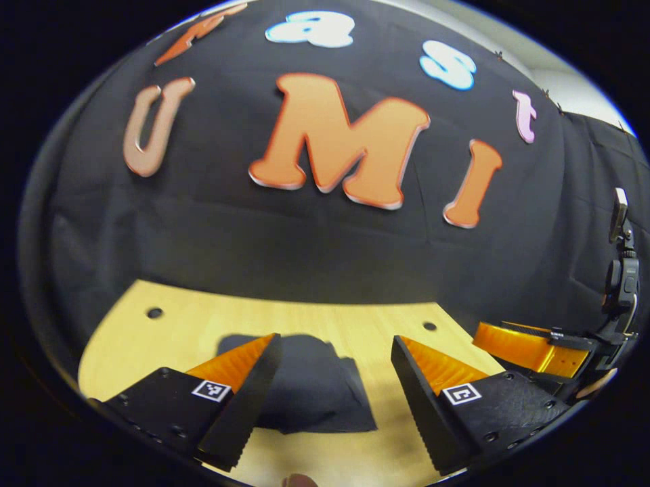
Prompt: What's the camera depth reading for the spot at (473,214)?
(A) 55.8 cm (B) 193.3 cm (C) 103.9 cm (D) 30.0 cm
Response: (A) 55.8 cm

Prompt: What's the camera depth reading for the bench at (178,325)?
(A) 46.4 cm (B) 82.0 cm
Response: (A) 46.4 cm

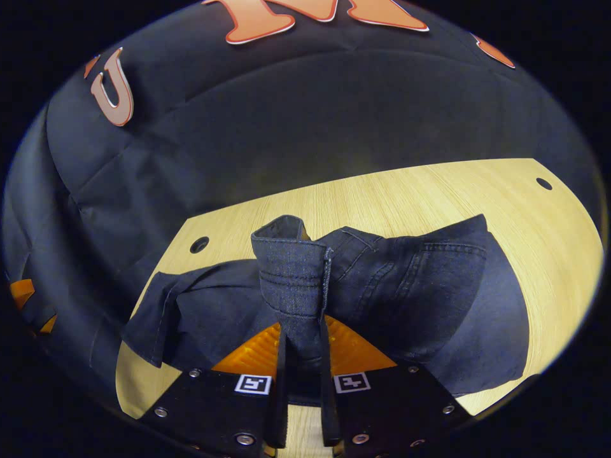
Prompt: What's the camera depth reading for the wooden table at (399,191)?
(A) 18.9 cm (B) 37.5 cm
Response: (B) 37.5 cm

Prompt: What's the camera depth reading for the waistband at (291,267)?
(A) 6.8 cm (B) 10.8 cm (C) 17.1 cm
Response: (B) 10.8 cm

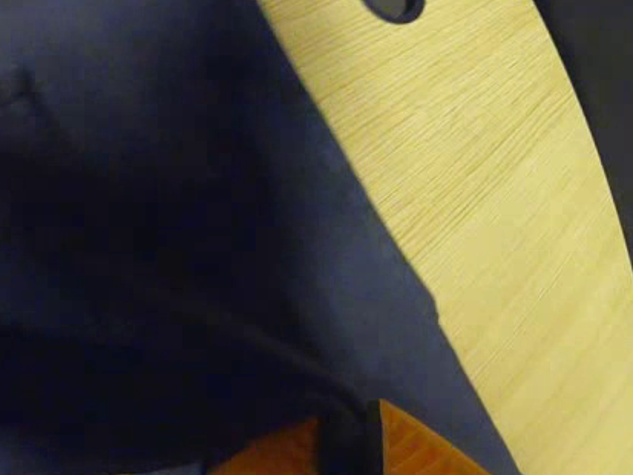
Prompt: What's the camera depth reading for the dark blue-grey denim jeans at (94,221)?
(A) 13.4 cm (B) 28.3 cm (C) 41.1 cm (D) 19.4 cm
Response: (D) 19.4 cm

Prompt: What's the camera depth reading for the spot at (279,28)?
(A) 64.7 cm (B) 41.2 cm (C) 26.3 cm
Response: (C) 26.3 cm

